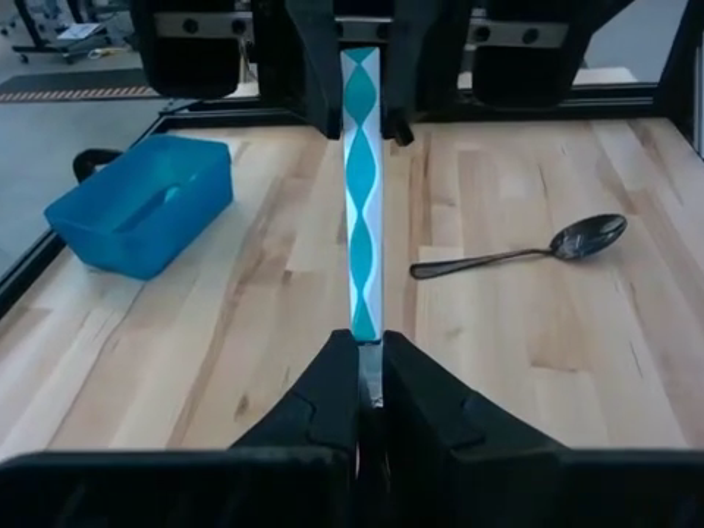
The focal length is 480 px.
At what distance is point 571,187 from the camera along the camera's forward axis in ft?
1.80

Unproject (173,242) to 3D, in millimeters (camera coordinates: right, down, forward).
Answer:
(-188, -22, 489)

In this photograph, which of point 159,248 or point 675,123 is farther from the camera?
point 675,123

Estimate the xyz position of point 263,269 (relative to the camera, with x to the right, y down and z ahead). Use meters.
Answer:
(-0.091, 0.005, 0.478)

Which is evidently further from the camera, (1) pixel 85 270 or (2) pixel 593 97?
(2) pixel 593 97

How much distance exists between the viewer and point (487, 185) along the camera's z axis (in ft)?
1.84

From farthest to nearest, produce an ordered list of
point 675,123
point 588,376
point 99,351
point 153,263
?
point 675,123 → point 153,263 → point 99,351 → point 588,376

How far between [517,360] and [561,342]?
0.04 m

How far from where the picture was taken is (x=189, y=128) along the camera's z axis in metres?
0.74

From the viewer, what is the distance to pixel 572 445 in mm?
322

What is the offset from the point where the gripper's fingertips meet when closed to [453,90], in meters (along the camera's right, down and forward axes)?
(0.039, -0.093, 0.092)

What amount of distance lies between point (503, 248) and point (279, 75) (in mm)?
341

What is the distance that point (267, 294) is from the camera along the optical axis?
451 millimetres

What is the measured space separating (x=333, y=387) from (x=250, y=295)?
38.8 centimetres

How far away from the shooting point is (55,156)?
258.3 centimetres

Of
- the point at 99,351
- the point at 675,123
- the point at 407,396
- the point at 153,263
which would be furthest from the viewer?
the point at 675,123

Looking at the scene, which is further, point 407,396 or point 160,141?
point 160,141

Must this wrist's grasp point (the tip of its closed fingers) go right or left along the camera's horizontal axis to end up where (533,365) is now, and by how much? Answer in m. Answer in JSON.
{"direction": "right", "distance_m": 0.135}

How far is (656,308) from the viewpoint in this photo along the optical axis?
0.41m

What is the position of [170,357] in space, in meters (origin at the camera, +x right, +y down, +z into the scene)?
(-0.156, 0.080, 0.399)

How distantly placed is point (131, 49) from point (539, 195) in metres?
4.32

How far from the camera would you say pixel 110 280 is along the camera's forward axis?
0.48 meters

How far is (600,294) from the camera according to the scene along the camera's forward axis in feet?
1.39

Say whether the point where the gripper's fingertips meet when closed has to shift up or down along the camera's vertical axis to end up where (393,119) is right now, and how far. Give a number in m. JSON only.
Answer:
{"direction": "up", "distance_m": 0.063}

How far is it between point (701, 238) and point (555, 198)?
0.14 m

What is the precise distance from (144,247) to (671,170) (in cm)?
58.0

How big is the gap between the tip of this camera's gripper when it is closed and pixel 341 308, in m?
0.32
